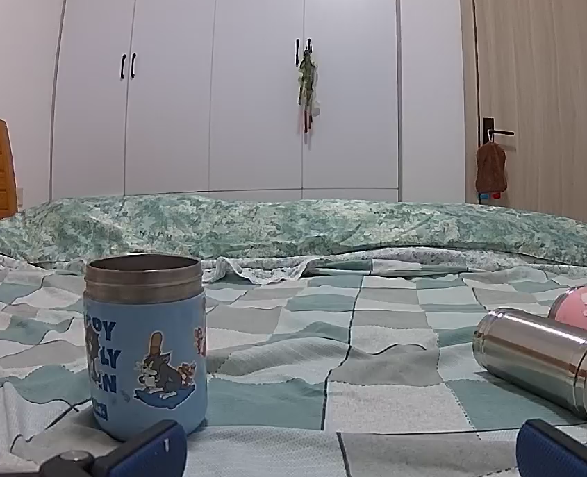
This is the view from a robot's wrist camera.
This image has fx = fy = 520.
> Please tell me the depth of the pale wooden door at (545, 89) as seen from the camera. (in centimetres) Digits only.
216.7
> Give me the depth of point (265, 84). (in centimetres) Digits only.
228.7
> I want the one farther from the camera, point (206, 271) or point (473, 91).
point (473, 91)
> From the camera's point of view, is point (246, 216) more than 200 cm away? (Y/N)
N
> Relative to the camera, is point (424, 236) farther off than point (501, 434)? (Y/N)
Y
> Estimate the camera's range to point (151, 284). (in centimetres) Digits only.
29.4
